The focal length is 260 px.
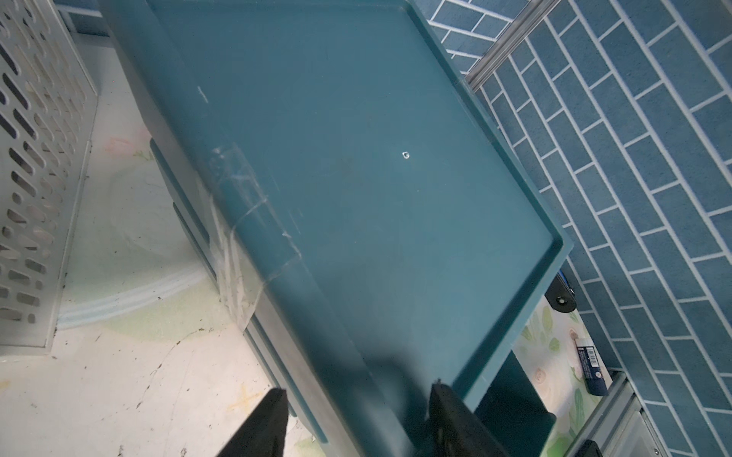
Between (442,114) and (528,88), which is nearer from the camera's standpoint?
(442,114)

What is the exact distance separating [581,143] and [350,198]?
2.133ft

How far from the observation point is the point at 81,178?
25.2 cm

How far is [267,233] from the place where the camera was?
0.081 meters

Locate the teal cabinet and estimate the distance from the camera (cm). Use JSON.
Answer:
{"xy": [357, 158], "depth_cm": 11.8}

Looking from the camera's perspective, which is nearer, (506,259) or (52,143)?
(506,259)

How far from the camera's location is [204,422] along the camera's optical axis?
0.782 ft

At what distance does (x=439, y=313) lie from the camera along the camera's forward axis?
114 mm

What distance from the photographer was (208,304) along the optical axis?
0.267 m

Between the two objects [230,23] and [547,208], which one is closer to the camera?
[230,23]

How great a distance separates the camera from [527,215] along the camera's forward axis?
0.175m

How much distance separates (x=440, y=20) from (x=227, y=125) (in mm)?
567

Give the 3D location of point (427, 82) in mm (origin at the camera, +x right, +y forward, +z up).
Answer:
(45, 167, 97)

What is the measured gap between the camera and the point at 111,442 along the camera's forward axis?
0.210 meters

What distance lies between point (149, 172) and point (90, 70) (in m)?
0.130

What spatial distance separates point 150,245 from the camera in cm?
26.1

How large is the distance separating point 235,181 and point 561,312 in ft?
2.198

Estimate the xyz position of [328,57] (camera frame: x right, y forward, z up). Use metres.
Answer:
(-0.015, 0.129, 0.087)
